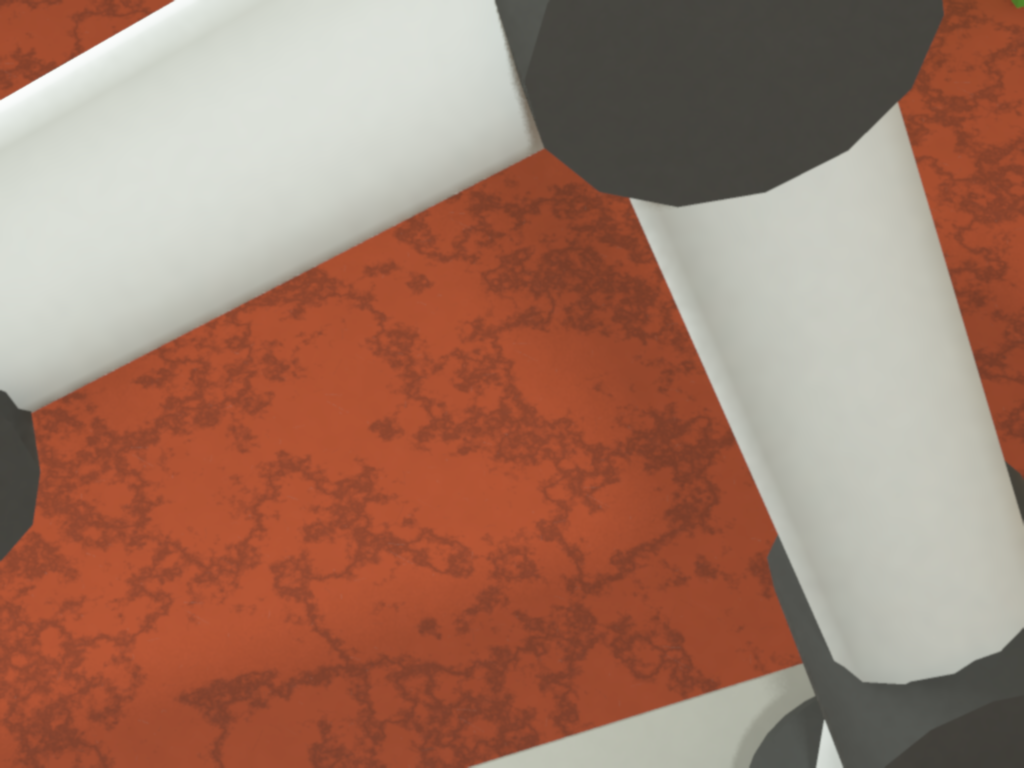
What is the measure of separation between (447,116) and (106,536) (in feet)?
4.292

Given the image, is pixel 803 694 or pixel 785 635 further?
pixel 785 635

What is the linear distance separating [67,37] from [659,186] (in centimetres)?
170.1

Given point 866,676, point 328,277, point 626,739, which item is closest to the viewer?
point 866,676

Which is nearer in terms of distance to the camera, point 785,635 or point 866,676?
point 866,676

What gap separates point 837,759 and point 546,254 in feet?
3.874

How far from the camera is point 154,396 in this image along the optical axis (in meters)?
1.917

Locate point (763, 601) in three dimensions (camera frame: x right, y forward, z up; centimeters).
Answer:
(17.9, 179.0, -15.5)

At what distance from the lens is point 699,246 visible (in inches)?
24.31

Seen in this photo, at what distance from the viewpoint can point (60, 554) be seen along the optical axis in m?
1.818

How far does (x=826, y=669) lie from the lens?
817mm

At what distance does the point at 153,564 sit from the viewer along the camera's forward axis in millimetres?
1812

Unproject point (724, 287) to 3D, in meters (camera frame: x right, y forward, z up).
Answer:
(0.053, 0.629, 0.024)

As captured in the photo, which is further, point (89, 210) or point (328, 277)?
point (328, 277)

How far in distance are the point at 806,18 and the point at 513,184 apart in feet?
5.046

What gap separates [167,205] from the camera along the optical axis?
1.903ft

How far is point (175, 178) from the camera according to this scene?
0.578 meters

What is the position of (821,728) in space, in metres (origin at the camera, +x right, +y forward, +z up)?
(0.115, 0.935, -0.128)

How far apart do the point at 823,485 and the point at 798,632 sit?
152 millimetres

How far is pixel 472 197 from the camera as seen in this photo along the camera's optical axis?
205.9 cm

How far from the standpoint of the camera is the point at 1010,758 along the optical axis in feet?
2.608

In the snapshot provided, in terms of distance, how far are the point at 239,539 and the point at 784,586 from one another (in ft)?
3.359

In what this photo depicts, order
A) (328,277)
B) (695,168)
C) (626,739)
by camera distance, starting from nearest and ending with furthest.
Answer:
(695,168), (626,739), (328,277)
